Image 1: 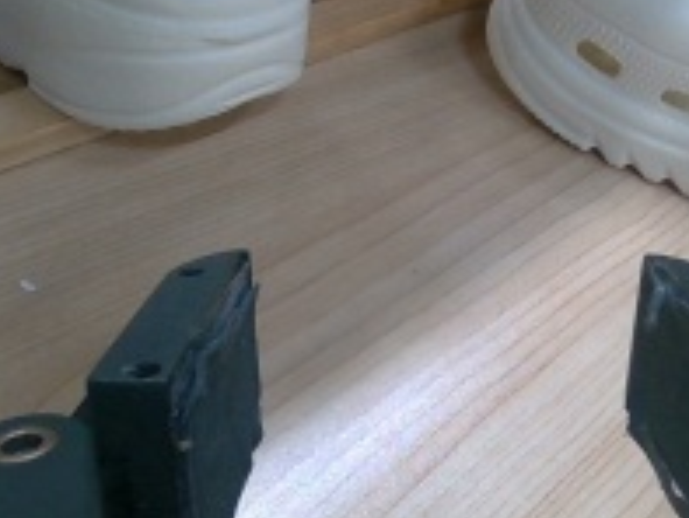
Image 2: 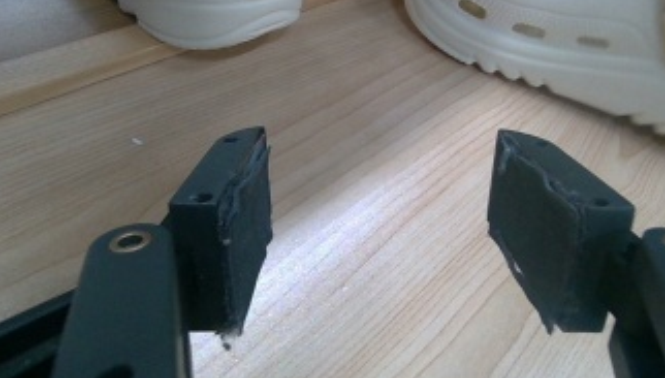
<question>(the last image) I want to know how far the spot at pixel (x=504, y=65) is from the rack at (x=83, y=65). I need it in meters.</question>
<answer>About 0.233 m.</answer>
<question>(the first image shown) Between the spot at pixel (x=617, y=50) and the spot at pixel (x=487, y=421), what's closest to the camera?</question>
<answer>The spot at pixel (x=487, y=421) is closer.</answer>
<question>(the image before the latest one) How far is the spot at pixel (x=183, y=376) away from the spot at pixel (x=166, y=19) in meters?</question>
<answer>My estimate is 0.148 m.</answer>
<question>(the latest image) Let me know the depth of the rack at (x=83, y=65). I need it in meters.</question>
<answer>I'd estimate 0.207 m.</answer>
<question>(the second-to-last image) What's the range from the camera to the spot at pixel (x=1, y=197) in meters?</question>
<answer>The depth is 0.220 m.</answer>
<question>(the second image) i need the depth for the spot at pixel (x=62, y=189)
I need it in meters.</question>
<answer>About 0.180 m.</answer>
